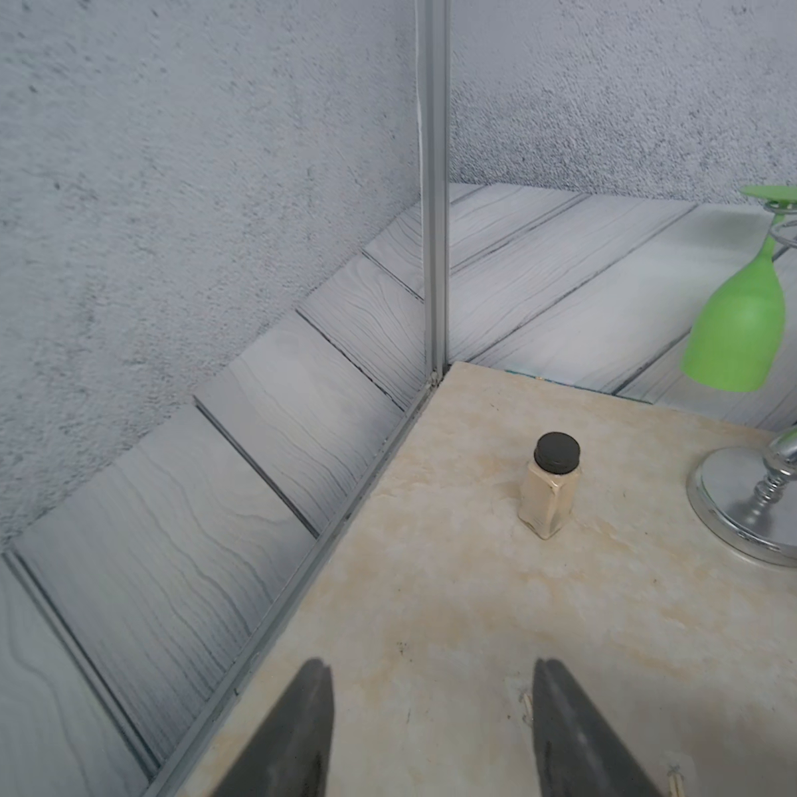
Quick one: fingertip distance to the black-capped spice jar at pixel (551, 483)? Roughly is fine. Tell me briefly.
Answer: roughly 346 millimeters
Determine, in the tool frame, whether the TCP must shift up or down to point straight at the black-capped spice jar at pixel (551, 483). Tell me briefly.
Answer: It's down in the gripper's frame.
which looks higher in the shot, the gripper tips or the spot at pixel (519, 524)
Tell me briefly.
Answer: In the shot, the spot at pixel (519, 524) appears higher than the gripper tips.
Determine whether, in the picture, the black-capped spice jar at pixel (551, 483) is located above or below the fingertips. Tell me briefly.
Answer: In the picture, the black-capped spice jar at pixel (551, 483) is above the fingertips.
